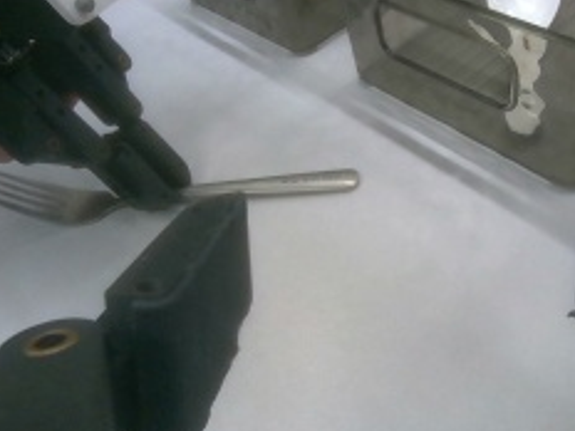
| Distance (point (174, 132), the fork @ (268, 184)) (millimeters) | 85 |
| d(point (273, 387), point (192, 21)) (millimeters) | 303 |
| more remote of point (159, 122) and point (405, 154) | point (159, 122) |
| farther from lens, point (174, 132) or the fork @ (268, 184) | point (174, 132) |
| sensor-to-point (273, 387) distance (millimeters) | 207 |
